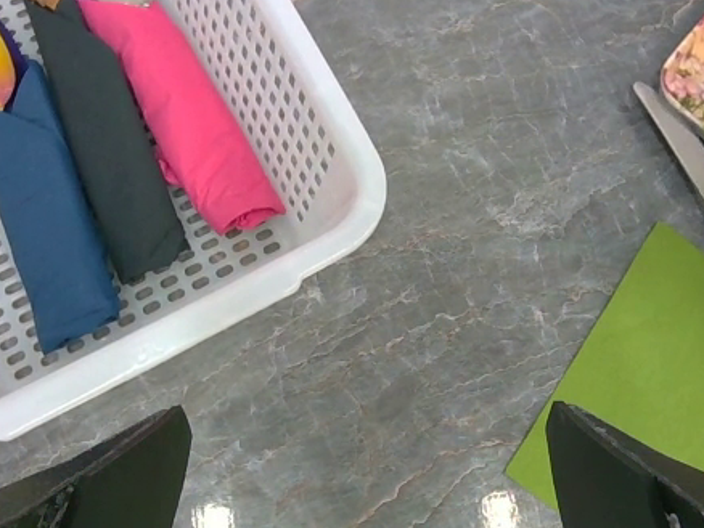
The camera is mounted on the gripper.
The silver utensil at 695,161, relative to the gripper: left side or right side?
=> Right
